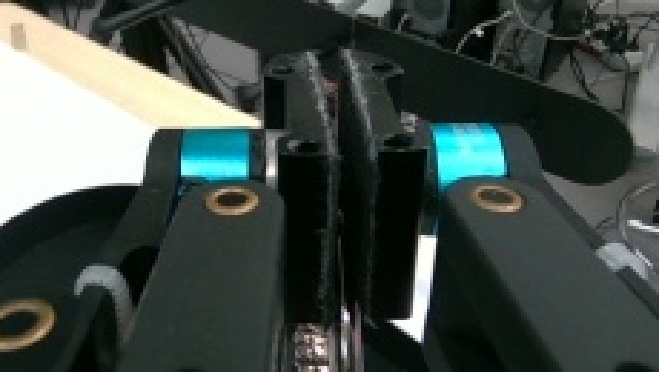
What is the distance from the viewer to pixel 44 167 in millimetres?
429

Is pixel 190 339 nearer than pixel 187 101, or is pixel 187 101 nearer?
pixel 190 339

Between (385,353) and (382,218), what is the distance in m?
0.239

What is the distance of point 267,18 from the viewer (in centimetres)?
20.9

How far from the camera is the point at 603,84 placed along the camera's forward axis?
67.16 inches

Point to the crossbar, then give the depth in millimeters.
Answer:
(244, 12), 214 millimeters

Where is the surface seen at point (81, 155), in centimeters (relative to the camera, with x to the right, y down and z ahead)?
(-18.0, -2.2, 43.9)

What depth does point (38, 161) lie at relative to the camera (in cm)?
43.2

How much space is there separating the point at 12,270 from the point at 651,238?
3.915ft

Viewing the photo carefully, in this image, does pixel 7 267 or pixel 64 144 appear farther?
pixel 64 144

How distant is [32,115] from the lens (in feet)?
1.556

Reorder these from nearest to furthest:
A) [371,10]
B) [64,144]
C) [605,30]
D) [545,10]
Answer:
[64,144]
[545,10]
[371,10]
[605,30]

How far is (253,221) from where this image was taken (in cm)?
7.1

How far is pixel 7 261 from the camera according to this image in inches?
13.83

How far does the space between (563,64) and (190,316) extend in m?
1.873

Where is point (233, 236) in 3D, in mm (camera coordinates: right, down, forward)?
(-11, 5, 68)

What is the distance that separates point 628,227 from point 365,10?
84.9 cm

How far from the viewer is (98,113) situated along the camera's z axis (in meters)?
0.480
